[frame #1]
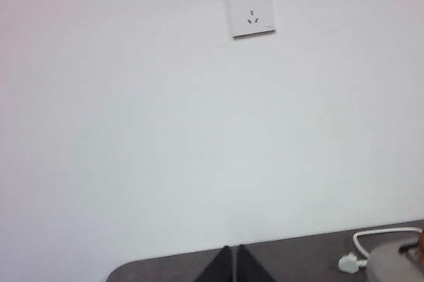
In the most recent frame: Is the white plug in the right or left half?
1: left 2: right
2
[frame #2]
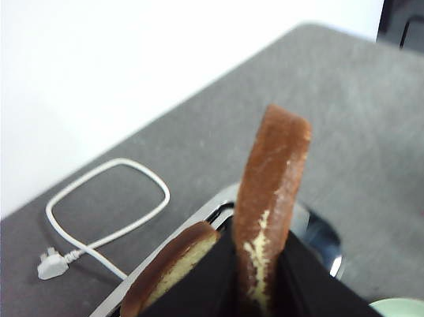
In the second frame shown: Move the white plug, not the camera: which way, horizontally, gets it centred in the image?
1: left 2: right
2
